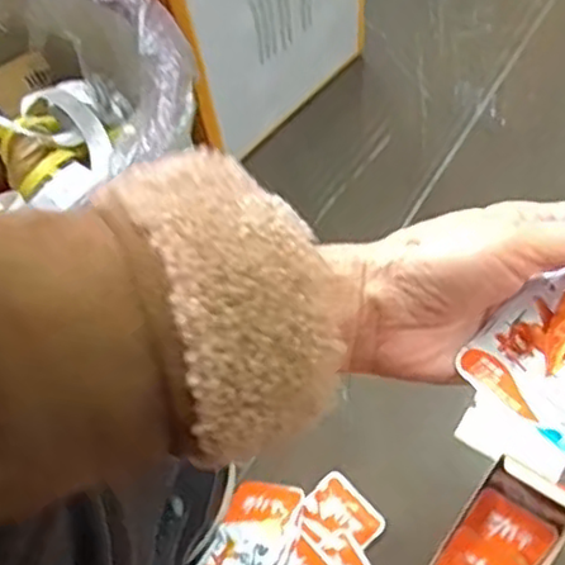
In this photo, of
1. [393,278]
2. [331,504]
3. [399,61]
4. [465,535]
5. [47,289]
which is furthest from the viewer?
[399,61]

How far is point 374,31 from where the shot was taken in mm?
938

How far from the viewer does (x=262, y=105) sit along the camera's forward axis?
0.85m

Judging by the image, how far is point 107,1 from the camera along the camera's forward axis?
646mm

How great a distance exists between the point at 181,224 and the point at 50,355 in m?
0.06

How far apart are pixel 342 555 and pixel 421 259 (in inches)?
18.56

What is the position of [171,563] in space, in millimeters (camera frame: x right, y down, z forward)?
(-91, 233, 669)

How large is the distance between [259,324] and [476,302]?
8.9 cm

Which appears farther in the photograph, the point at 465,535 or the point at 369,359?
the point at 465,535

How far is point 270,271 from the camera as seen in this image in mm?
283

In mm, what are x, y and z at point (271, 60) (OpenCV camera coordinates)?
(-10, -223, 808)

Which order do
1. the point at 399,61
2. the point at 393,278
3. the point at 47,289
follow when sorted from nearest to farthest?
the point at 47,289, the point at 393,278, the point at 399,61

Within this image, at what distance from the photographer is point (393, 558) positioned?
27.98 inches

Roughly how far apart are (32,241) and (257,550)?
0.48 m

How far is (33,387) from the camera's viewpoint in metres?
0.27

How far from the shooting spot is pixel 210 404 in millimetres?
281

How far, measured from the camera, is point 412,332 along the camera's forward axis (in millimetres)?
313

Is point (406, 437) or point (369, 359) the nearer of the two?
point (369, 359)

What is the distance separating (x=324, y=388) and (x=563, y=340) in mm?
98

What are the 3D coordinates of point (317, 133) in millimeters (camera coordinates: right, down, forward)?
(40, -167, 904)

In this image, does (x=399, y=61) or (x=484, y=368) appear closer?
(x=484, y=368)

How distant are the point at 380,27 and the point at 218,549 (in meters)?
0.62

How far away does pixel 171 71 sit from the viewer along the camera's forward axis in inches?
23.88
